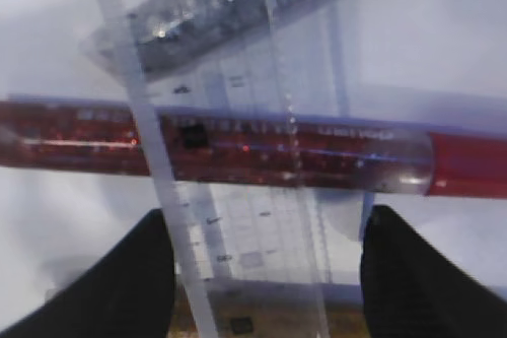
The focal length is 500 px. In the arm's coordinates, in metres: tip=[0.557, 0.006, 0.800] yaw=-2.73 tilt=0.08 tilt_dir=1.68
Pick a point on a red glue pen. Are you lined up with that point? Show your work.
Red glue pen: pixel (492, 167)
Spot straight below the gripper: (264, 220)
Error right in the image ≈ 0.049 m
Error up in the image ≈ 0.021 m
Image right, in the arm's axes = (cos(yaw), sin(yaw)) = (cos(-2.73), sin(-2.73)) = (-0.916, -0.400)
Image up, in the arm's axes = (-sin(yaw), cos(yaw)) = (0.400, -0.916)
Move = error right × image right + error up × image up = 0.049 × (-0.916, -0.400) + 0.021 × (0.400, -0.916) = (-0.036, -0.039) m
New position = tip + move = (0.557, 0.006) + (-0.036, -0.039) = (0.521, -0.033) m
Distance to move = √((-0.036)² + (-0.039)²) = 0.053 m
Lined up (within 0.02 m)? 0.053 ≥ 0.02, so no
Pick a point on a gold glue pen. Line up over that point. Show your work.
Gold glue pen: pixel (258, 333)
Spot straight below the gripper: (264, 220)
Error right in the image ≈ -0.001 m
Error up in the image ≈ -0.027 m
Image right, in the arm's axes = (cos(yaw), sin(yaw)) = (cos(-2.73), sin(-2.73)) = (-0.916, -0.400)
Image up, in the arm's axes = (-sin(yaw), cos(yaw)) = (0.400, -0.916)
Move = error right × image right + error up × image up = -0.001 × (-0.916, -0.400) + (-0.027) × (0.400, -0.916) = (-0.010, 0.025) m
New position = tip + move = (0.557, 0.006) + (-0.010, 0.025) = (0.547, 0.031) m
Distance to move = √((-0.010)² + 0.025²) = 0.027 m
Lined up before moving (within 0.02 m)? 0.027 ≥ 0.02, so no
